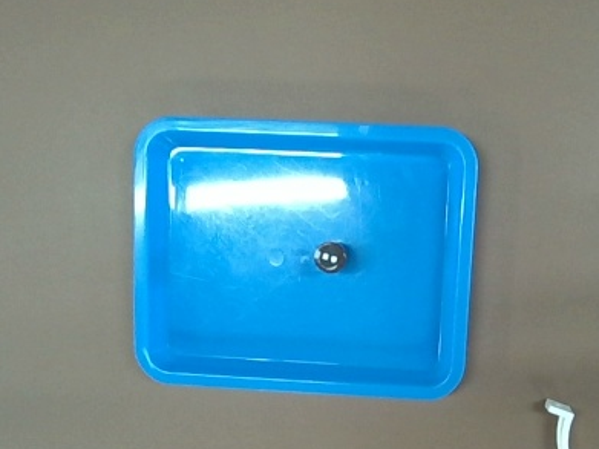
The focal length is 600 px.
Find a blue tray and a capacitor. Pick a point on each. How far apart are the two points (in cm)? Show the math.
Blue tray: pixel (457, 268), depth ≈ 57.9 cm
Capacitor: pixel (331, 255), depth ≈ 56.3 cm
Offset in the image plane ≈ 12.1 cm
Depth offset = 57.9 - 56.3 = 1.6 cm
Straight-line distance = √(offset in the image plane² + depth offset²) = √(12.1² + 1.6²) = 12.2 cm
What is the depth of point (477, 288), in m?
0.601
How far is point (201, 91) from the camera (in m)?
0.589
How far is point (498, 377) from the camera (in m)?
0.612
